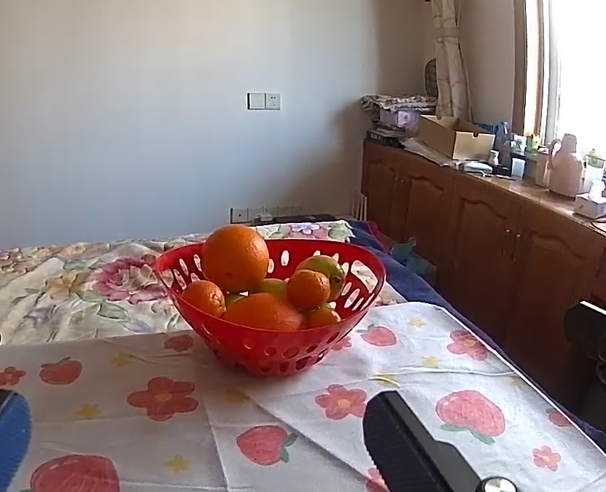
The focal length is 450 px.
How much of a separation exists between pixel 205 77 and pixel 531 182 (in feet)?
5.10

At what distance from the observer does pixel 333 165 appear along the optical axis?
245.8 cm

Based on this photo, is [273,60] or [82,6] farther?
[273,60]

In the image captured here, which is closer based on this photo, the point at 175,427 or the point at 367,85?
the point at 175,427

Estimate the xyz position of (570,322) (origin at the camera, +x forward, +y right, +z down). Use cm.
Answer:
(16.1, 11.4, 2.9)

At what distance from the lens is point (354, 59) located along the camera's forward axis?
2280mm

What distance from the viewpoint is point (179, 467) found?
1.053 ft

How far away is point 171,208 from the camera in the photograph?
219.2 centimetres

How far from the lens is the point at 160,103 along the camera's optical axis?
1.99m

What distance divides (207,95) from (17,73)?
92.5 cm

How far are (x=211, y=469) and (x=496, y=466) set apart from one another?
25.8cm

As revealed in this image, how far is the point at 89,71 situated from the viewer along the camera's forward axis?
5.879 feet

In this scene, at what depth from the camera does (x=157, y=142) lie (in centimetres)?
204.9

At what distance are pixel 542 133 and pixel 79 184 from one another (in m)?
2.26

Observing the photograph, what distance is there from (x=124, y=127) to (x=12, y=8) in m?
0.82

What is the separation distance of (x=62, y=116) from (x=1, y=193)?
491 millimetres

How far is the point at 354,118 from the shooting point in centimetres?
240.2

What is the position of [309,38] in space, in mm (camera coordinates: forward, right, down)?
(2149, 78, -1068)

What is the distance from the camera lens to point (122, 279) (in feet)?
3.92

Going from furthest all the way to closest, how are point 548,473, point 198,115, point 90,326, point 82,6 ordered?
point 198,115 > point 82,6 > point 90,326 > point 548,473

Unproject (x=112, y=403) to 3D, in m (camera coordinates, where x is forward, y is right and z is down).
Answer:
(0.381, -0.177, 0.152)

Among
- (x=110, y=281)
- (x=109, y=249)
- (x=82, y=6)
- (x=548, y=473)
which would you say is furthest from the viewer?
(x=82, y=6)

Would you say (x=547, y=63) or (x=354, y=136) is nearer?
(x=547, y=63)
